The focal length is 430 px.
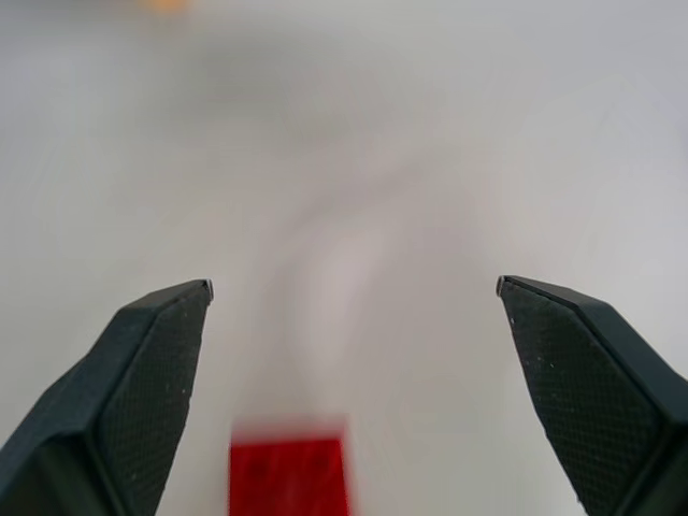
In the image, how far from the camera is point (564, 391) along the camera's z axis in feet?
0.245

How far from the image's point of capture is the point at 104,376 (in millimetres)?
60

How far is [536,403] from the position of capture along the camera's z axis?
0.277ft

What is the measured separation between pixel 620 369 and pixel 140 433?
7.3 cm

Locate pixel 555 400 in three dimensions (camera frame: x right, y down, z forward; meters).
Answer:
(0.041, 0.027, 0.078)

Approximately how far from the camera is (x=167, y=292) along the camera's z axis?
0.088m

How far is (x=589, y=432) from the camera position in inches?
2.67

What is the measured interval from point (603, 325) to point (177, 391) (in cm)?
7.6

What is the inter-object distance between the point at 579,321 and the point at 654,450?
22 millimetres

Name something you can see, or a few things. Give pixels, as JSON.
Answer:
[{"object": "red cube", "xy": [288, 473]}]

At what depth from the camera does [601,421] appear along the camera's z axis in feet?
0.215

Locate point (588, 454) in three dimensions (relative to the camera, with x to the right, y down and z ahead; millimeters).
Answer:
(41, 33, 68)

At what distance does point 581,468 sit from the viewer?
70mm

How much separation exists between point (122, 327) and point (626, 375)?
7.9 cm

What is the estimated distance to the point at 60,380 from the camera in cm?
6.1
